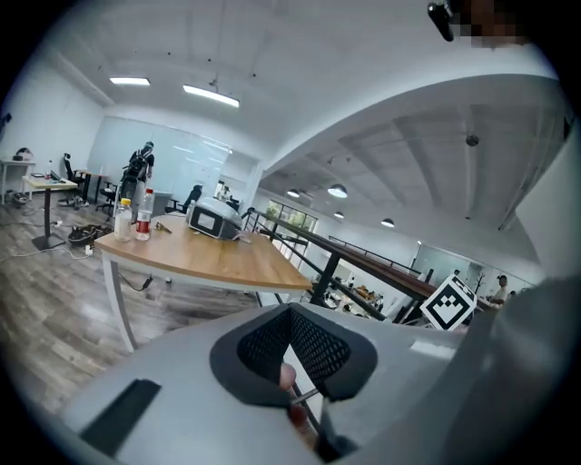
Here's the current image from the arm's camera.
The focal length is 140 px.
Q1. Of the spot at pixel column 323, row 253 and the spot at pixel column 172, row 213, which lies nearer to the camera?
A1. the spot at pixel column 172, row 213

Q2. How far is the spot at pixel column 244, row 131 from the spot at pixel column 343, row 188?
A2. approx. 10.1 ft

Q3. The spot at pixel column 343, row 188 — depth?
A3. approx. 10.9 ft

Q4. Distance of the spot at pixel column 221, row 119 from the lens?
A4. approx. 9.2 ft

